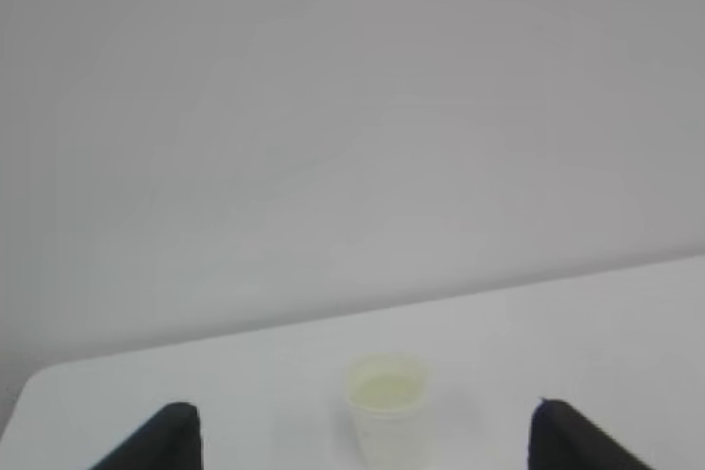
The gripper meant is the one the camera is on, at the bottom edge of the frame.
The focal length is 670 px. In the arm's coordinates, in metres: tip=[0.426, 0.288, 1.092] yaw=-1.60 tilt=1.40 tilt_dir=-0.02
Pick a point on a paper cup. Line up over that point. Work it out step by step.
Paper cup: at (389, 414)
Where the gripper would land: below the image
Offset right in the image ~ 0.004 m
Offset up in the image ~ 0.265 m
Image right, in the arm's axes = (cos(yaw), sin(yaw)) = (cos(-1.60), sin(-1.60)) = (-0.029, -1.000)
Image up, in the arm's axes = (-sin(yaw), cos(yaw)) = (1.000, -0.029)
Move = offset right * image right + offset up * image up = 0.004 * (-0.029, -1.000) + 0.265 * (1.000, -0.029) = (0.265, -0.012) m
Target = tip + move = (0.426, 0.288) + (0.265, -0.012) = (0.691, 0.276) m
Length of the move = sqrt(0.265**2 + (-0.012)**2) = 0.265 m
Lined up before moving (within 0.02 m)? 0.265 >= 0.02, so no
